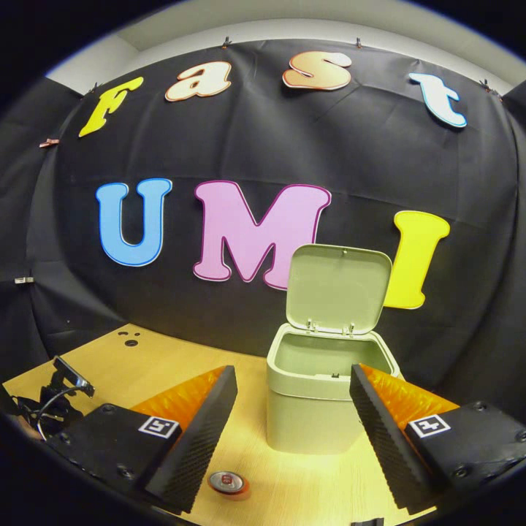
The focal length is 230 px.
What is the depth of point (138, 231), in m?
0.574
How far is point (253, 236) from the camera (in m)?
0.573
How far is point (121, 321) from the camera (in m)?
0.768
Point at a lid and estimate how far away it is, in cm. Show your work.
Location: (339, 275)
Edges: (288, 283), (385, 295)
Span in the image = √((385 - 288)² + (295 - 283)²) = 98 px
Actual span ≈ 19.1 cm
Distance = focal length × actual span / span in the image = 230 × 19.1 / 98 = 44.8 cm
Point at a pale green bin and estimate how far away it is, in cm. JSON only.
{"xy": [326, 340], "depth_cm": 47.4}
